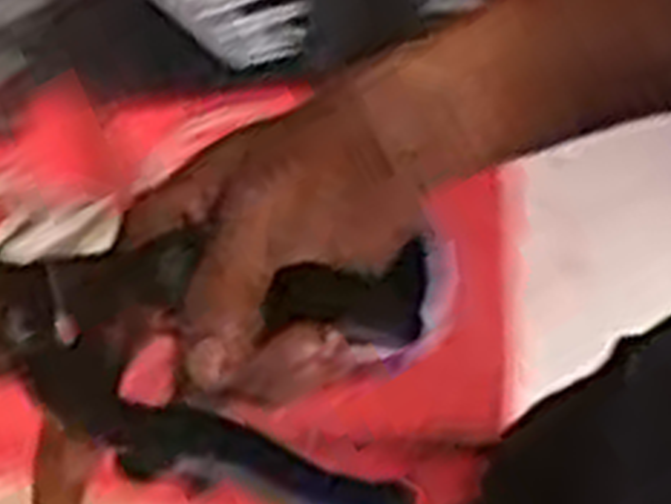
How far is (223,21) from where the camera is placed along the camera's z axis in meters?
1.05

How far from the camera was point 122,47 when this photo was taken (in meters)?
1.07

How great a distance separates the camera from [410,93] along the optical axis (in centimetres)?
54.1

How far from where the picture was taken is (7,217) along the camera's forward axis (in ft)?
3.38

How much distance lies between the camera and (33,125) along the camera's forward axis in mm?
1055

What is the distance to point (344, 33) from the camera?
1.07m

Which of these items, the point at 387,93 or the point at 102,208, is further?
the point at 102,208

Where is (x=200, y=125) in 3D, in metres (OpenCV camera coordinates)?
(-0.087, -0.082, 1.067)

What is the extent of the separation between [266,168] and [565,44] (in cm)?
11.4

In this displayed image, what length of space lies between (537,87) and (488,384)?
49.3 cm

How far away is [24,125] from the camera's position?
105.5cm

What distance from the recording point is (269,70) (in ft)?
3.51

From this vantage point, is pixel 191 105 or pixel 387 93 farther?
pixel 191 105

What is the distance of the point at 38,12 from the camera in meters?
1.07

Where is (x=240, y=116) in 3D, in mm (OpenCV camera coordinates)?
(-62, -88, 1078)

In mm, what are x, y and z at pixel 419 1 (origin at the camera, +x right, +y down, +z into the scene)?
(54, -164, 1088)

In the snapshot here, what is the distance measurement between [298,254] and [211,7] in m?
0.55

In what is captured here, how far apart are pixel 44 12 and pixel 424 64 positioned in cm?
57.7

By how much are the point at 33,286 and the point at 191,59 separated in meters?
0.62

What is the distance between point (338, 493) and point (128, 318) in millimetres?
102
